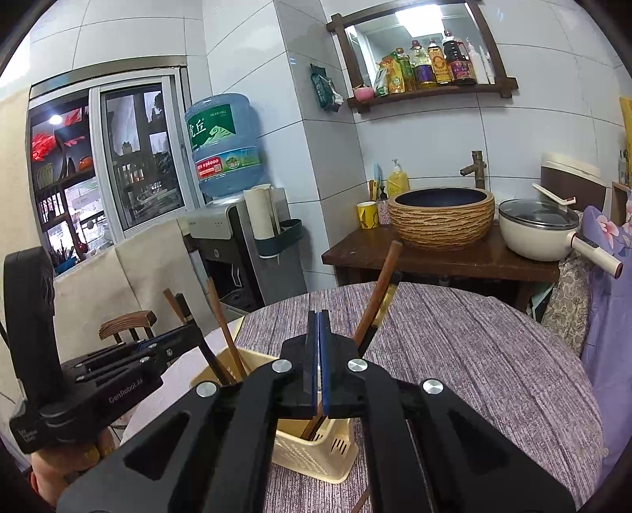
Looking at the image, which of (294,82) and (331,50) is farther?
(331,50)

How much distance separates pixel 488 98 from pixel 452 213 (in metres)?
0.611

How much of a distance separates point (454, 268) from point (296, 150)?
2.137 ft

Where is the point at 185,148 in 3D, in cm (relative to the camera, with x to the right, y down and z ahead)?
(-58.7, -48.3, 90.6)

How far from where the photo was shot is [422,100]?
2.651 ft

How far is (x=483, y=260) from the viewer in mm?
559

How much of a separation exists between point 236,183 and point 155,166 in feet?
1.478

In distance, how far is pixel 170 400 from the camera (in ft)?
1.074

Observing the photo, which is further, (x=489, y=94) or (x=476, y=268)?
(x=489, y=94)

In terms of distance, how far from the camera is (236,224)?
2.491 ft

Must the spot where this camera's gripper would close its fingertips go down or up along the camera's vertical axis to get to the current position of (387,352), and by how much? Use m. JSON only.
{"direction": "down", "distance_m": 0.127}

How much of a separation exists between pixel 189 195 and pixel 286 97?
0.591 m

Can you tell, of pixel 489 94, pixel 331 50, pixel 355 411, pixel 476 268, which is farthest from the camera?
pixel 331 50

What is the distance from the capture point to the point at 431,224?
0.625 metres

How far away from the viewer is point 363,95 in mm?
858

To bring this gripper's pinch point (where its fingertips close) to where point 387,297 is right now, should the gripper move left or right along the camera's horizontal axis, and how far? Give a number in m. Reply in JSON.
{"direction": "right", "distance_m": 0.047}

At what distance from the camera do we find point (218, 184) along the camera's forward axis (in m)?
0.801

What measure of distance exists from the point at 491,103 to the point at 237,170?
1039 millimetres

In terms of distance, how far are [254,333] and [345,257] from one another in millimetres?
421

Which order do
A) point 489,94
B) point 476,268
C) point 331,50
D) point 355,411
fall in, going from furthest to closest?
point 331,50, point 489,94, point 476,268, point 355,411

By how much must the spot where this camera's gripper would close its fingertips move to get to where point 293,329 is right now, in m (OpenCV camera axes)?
(-0.047, 0.118, 0.359)

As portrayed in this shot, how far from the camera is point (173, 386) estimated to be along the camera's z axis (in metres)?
0.363

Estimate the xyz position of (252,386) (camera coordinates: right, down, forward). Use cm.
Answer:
(-2.0, 4.1, 6.7)

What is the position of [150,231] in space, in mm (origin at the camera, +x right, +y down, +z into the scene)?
(-660, -98, 808)

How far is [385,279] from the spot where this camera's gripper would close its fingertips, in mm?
56

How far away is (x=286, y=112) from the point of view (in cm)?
76.3
